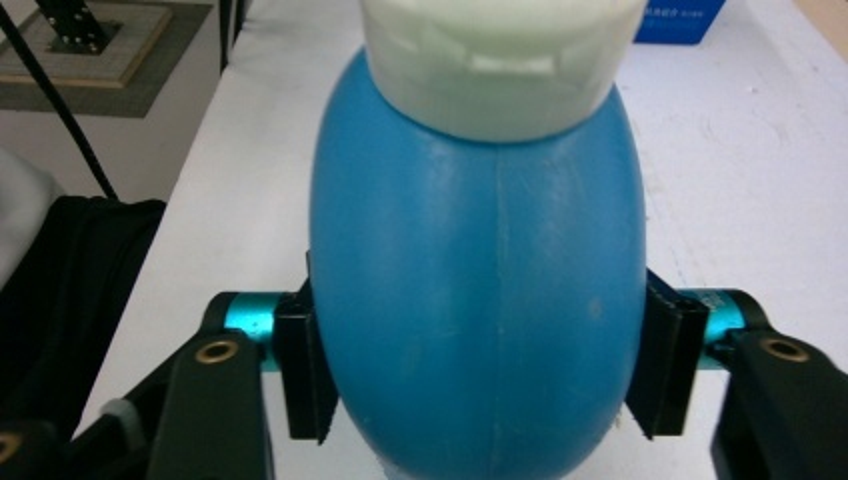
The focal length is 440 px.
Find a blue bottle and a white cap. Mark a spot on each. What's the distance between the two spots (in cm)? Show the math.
Blue bottle: at (479, 239), depth ≈ 6.1 cm
White cap: at (493, 69), depth ≈ 5.3 cm
Difference in the image plane ≈ 2.1 cm
Depth difference = 6.1 − 5.3 = 0.8 cm
Distance = √(difference in the image plane² + depth difference²) = √(2.1² + 0.8²) = 2.2 cm
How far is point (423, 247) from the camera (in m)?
0.062
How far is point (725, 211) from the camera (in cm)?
26.7
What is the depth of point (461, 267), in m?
0.062
